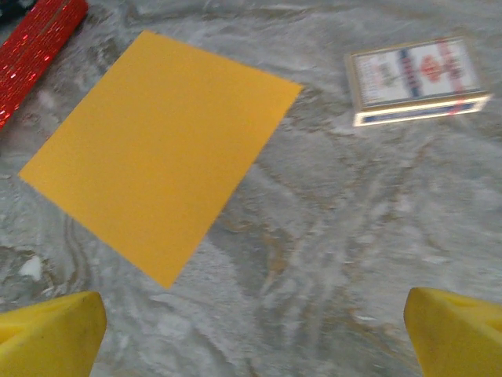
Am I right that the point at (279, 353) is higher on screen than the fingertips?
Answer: no
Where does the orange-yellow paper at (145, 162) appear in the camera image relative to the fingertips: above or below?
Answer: above
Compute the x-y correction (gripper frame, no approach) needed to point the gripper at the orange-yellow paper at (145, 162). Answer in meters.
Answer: left 0.092m, down 0.021m
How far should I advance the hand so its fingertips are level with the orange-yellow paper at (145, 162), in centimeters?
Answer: 18.0cm
